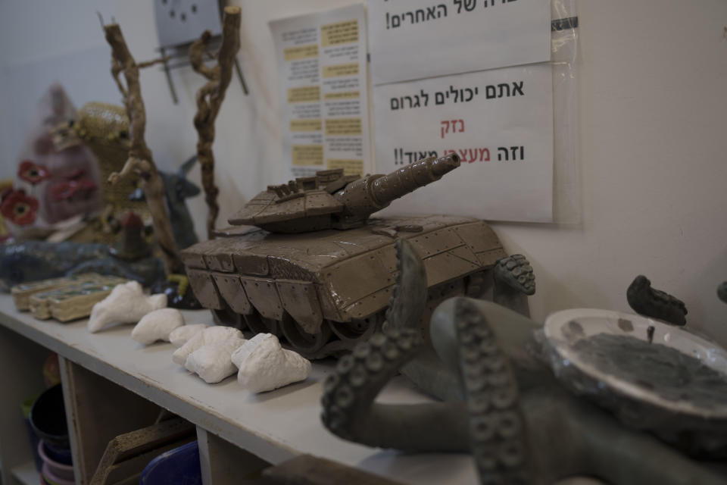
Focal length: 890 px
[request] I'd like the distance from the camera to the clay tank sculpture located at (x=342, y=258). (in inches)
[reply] Around 40.9 in.
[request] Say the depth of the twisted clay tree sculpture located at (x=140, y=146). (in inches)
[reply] Roughly 55.5 in from the viewpoint.
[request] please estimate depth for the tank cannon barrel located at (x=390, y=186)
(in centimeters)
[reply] Roughly 110.4 cm from the viewpoint.
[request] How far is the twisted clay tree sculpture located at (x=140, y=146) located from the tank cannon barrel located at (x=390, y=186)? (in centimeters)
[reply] I'd say 50.2 cm.
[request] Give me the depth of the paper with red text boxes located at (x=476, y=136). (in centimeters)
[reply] Close to 118.8 cm.
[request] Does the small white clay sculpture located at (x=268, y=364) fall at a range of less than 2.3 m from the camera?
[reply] Yes
